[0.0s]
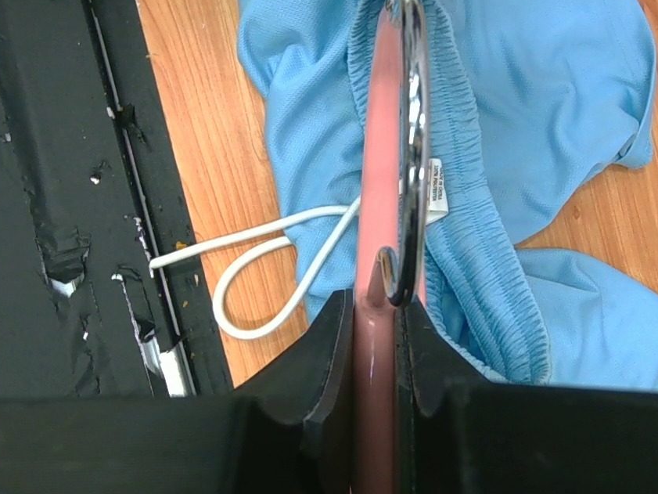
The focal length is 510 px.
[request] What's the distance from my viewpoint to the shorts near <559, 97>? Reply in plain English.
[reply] The distance between the lens and the shorts near <559, 97> is 0.343 m.
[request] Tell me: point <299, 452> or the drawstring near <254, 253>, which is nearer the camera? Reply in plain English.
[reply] The nearer to the camera, of point <299, 452> and the drawstring near <254, 253>, is point <299, 452>.
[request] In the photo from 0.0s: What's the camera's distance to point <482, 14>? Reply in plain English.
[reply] Along the camera's viewing axis, point <482, 14> is 0.348 m out.
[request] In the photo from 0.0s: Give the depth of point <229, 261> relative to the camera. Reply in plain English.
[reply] The distance from the camera to point <229, 261> comes out to 0.337 m.
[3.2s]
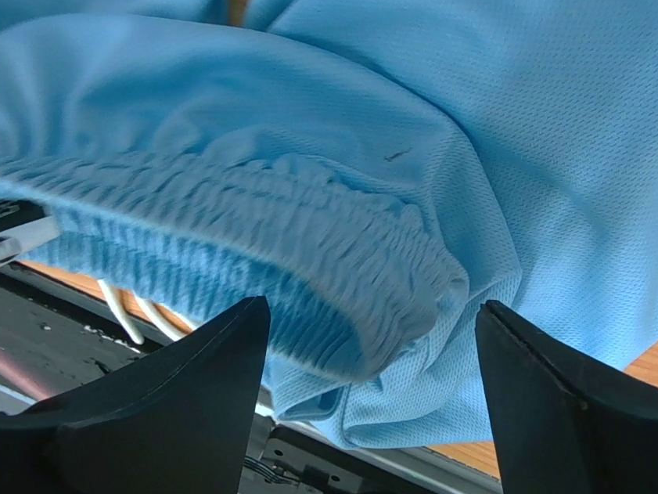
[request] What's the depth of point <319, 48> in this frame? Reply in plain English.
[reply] From where the picture was taken, point <319, 48> is about 0.164 m away.
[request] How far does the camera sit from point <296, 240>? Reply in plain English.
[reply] Measured from the camera, point <296, 240> is 0.140 m away.
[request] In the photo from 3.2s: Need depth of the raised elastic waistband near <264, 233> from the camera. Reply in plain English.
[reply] The raised elastic waistband near <264, 233> lies at roughly 0.140 m from the camera.
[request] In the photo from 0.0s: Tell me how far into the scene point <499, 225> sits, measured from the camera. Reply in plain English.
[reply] Relative to the camera, point <499, 225> sits at a depth of 0.282 m.
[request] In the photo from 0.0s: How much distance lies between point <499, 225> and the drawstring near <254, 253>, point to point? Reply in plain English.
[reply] Going straight from point <499, 225> to the drawstring near <254, 253> covers 0.156 m.
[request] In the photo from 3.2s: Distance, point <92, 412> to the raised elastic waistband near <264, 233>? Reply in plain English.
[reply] The actual distance between point <92, 412> and the raised elastic waistband near <264, 233> is close to 0.077 m.
